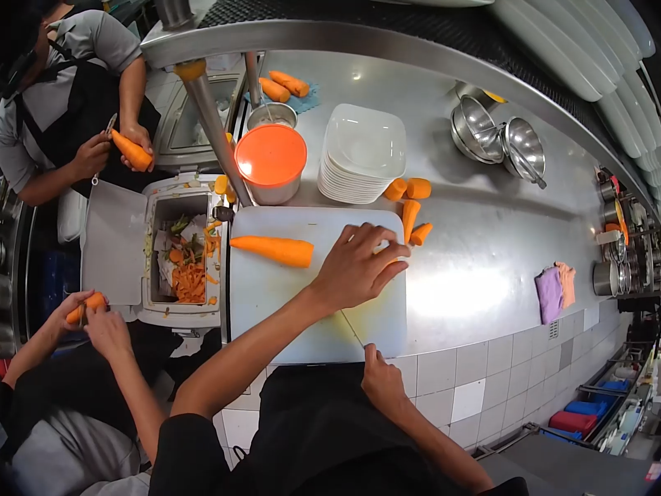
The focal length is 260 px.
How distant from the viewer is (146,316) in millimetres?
638

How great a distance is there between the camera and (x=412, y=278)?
608 mm

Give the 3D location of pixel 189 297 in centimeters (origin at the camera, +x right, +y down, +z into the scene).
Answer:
(-51.6, 17.6, 81.8)

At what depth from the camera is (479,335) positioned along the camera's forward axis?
0.611 m

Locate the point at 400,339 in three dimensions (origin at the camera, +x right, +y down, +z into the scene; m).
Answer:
(0.168, 0.217, 0.563)

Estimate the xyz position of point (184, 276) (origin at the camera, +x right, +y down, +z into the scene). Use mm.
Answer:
(-527, 101, 809)

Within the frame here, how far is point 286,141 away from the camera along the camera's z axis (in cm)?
45.6

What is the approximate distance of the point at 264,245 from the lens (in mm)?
494

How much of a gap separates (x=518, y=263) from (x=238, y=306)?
840 millimetres

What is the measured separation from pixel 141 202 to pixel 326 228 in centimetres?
63.1

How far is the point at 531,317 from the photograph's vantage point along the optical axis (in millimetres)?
645

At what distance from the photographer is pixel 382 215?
0.602m

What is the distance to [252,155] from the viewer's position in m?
0.451

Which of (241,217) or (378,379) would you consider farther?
(241,217)

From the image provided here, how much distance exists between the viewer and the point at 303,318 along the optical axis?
337 mm

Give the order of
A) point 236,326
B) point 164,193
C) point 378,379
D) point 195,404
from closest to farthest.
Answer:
point 195,404
point 378,379
point 236,326
point 164,193

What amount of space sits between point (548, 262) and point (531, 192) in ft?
0.910

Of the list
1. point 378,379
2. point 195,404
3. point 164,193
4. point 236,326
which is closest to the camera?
point 195,404

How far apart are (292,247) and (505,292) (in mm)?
650

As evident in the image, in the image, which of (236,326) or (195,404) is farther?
(236,326)

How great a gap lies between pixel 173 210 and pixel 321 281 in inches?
42.02

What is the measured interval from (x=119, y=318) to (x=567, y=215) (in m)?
1.555
